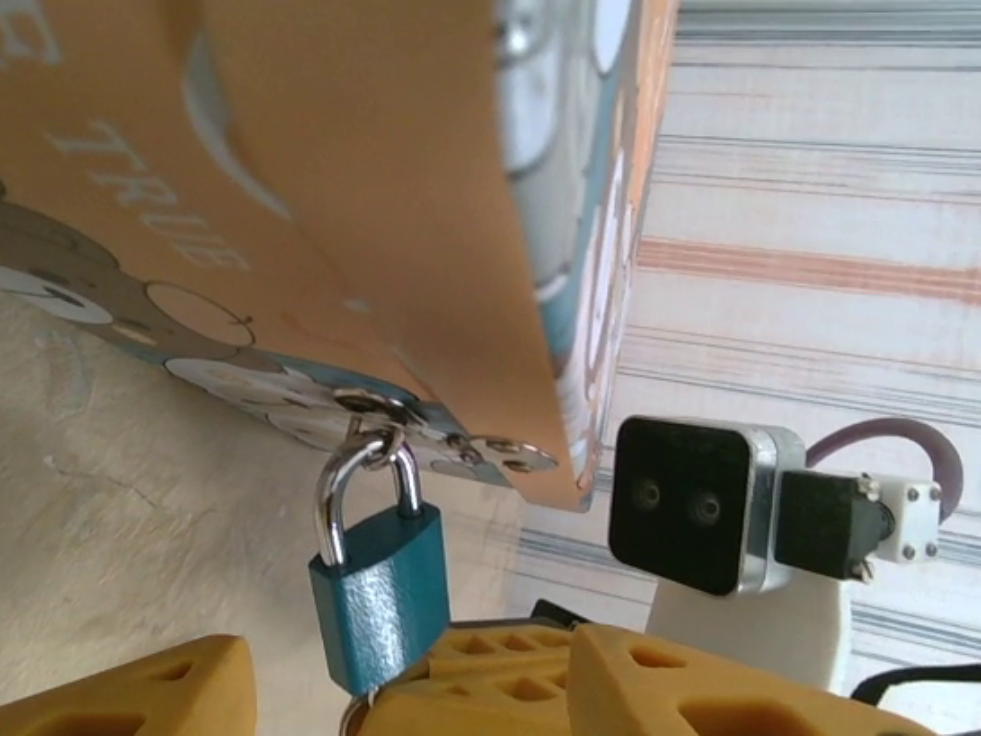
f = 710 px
In a NumPy image array indexed as img[row, col] with row 0 at the top, is the row index of the padlock near (380, 598) larger than that of the small metal hasp near (392, 411)?
=> yes
Does a rightward nudge carry the picture box near (282, 178) toward the centre or away from the centre of the image?
=> toward the centre
